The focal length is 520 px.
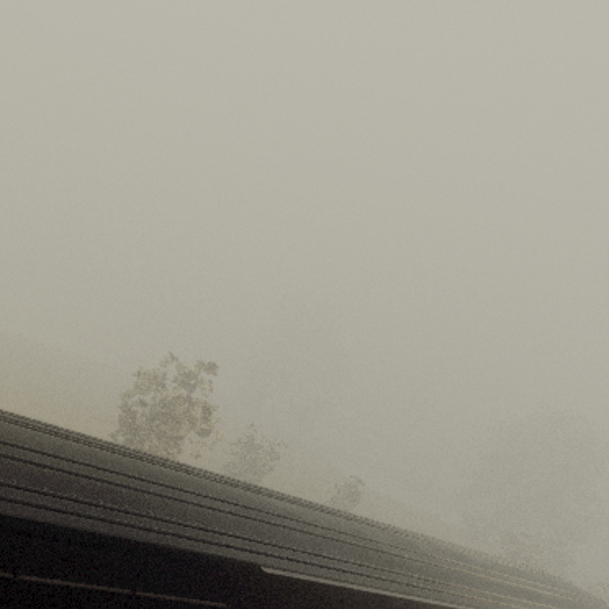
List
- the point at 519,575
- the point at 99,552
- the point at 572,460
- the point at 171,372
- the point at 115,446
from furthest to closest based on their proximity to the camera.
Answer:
the point at 171,372, the point at 572,460, the point at 519,575, the point at 115,446, the point at 99,552

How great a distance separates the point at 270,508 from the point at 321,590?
169cm

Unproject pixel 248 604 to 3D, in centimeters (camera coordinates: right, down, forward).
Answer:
(-75, 388, 680)

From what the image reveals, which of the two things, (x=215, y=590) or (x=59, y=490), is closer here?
(x=59, y=490)

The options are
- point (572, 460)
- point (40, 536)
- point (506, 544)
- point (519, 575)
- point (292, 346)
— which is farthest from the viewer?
point (292, 346)

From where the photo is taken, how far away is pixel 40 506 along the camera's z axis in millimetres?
5300

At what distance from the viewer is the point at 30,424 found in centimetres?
718

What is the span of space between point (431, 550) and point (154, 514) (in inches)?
277

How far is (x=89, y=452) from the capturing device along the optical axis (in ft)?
23.2

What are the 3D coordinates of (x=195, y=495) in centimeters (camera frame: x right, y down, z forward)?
(-159, 276, 752)

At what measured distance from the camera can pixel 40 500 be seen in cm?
542

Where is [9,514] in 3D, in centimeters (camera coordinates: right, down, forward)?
(-289, 205, 495)

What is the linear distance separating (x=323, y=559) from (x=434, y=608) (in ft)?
7.41

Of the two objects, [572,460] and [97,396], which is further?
[572,460]

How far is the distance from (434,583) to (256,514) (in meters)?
3.75

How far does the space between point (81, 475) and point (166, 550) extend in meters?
1.39

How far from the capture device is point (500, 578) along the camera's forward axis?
470 inches

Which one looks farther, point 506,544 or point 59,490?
point 506,544
